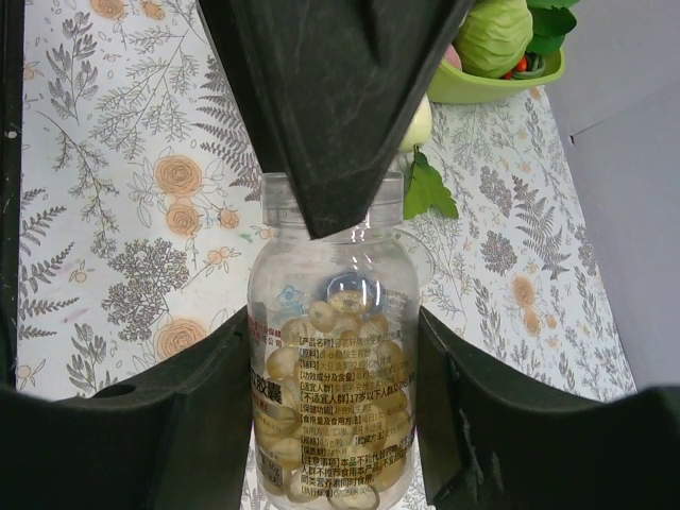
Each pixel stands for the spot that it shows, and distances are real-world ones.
The spot at <655, 58> and the spot at <360, 356> sit about 709 mm from each other.
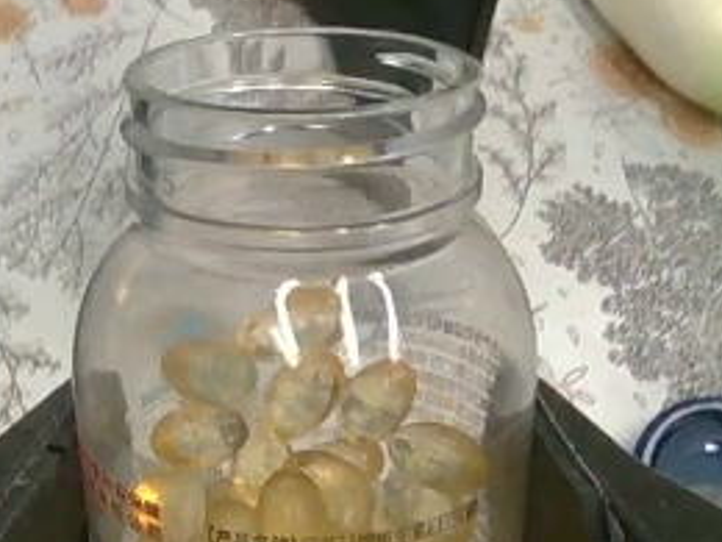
The spot at <542, 535> and the spot at <287, 204> sit about 50 mm from each other.
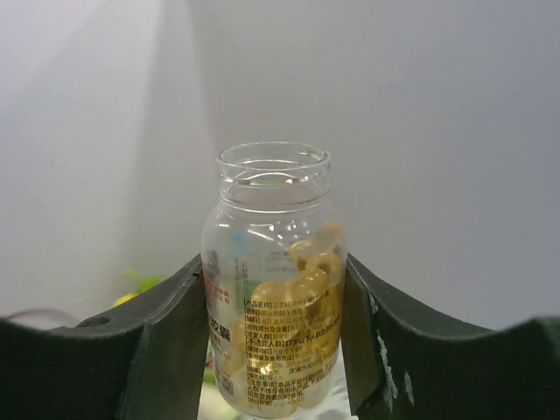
The spot at <377, 73> and the spot at <89, 67> sit about 515 mm from each other.
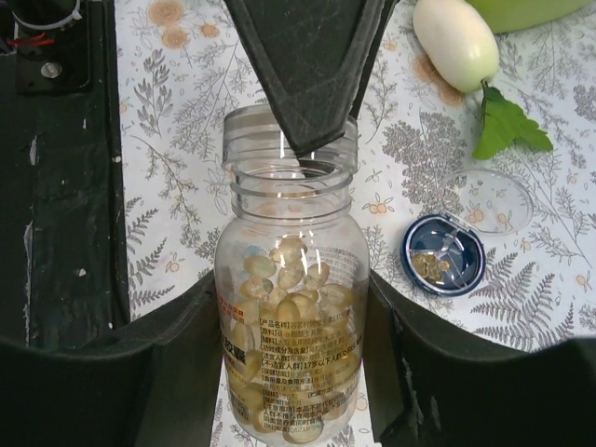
The spot at <366, 153> and the spot at <453, 227> sit about 109 mm from each other.
